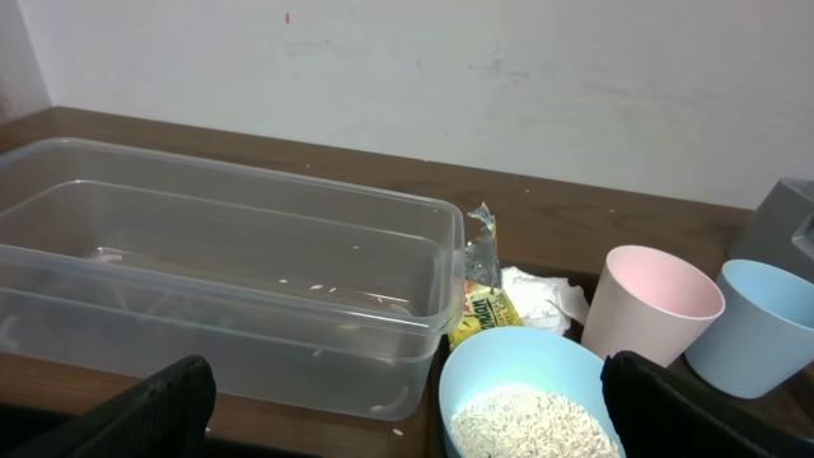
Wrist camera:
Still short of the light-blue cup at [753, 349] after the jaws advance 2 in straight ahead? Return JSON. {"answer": true}
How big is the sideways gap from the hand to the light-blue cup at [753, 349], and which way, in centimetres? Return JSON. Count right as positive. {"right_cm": 23.5}
